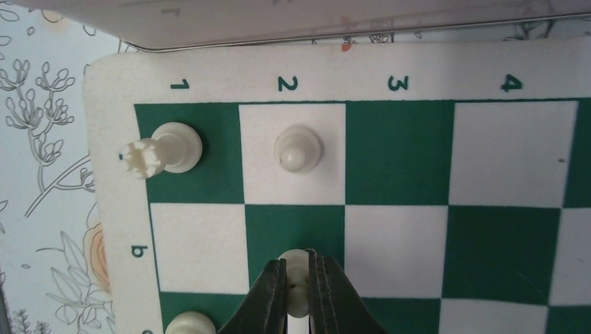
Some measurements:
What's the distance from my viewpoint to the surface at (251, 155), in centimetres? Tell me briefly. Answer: The surface at (251, 155) sits 10.8 centimetres from the camera.
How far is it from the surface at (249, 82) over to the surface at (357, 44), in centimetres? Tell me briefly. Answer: The real-world distance between the surface at (249, 82) and the surface at (357, 44) is approximately 3.8 centimetres.
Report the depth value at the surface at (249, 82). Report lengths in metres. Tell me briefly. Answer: Seen from the camera, the surface at (249, 82) lies at a depth of 0.103 metres.
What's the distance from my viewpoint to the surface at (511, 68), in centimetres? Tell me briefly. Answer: The depth of the surface at (511, 68) is 9.7 centimetres.
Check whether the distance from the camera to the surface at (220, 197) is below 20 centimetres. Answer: yes
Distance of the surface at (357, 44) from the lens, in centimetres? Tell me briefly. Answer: The surface at (357, 44) lies at roughly 9.9 centimetres from the camera.
